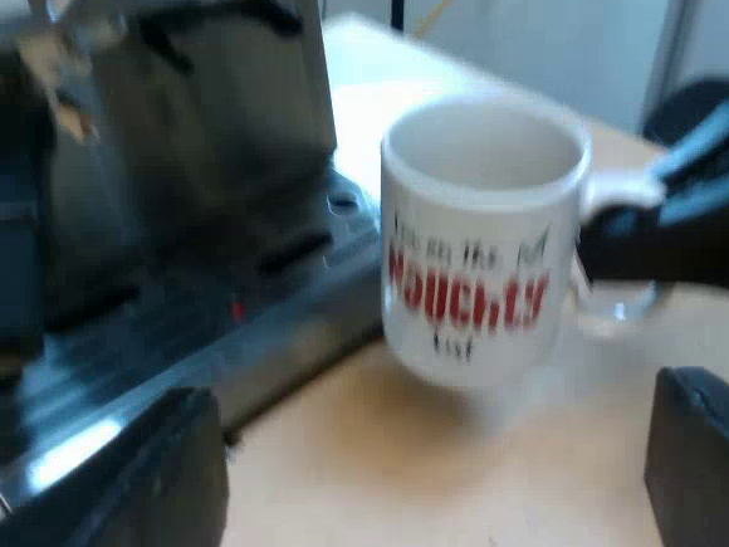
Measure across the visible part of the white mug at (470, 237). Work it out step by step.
Physical span ~ 12.4 cm
Opposite edges: (390, 345), (563, 115)
Span in the image = sqrt((563 - 390)**2 + (345 - 115)**2) = 288 px
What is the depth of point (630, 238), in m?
0.285
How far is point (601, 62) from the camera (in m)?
1.448
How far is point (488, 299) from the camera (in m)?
0.293
